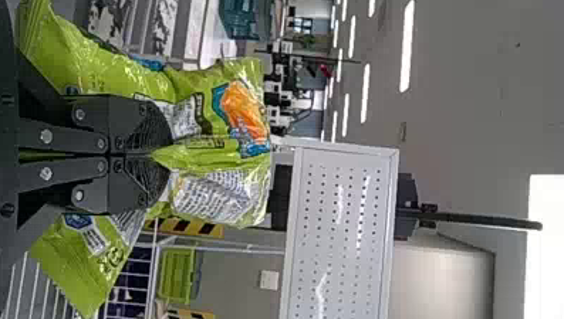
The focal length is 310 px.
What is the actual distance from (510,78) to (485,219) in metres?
1.294

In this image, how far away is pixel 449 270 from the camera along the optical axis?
217.3cm

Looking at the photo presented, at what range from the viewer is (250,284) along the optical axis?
7.226 ft

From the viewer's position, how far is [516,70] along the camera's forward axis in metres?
2.114

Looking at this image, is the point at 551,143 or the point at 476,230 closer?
the point at 551,143

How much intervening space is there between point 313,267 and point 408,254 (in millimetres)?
1878

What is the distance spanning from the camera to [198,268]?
2.092 meters

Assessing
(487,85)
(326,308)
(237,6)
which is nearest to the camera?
(326,308)

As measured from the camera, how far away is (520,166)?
1.988 m

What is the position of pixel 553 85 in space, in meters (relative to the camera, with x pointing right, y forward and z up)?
(1.571, 1.793, 0.429)

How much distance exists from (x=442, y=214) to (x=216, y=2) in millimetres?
1552

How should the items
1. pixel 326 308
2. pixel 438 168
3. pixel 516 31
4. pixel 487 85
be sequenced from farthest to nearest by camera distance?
pixel 438 168 → pixel 487 85 → pixel 516 31 → pixel 326 308

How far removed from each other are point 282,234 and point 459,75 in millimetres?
2192

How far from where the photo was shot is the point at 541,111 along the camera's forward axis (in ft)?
6.086

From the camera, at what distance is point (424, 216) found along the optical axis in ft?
4.716

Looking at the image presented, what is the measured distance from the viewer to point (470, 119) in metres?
2.602

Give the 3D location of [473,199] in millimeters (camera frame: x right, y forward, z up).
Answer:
(1512, 2448, -314)

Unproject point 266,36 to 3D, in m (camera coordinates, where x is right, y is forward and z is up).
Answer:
(-0.096, 1.841, 0.747)

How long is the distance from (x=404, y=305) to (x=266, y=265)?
99.6 cm

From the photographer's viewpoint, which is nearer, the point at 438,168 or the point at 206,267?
the point at 206,267

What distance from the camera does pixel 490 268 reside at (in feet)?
7.121

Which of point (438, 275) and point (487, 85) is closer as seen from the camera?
point (438, 275)

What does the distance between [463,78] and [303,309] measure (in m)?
2.901
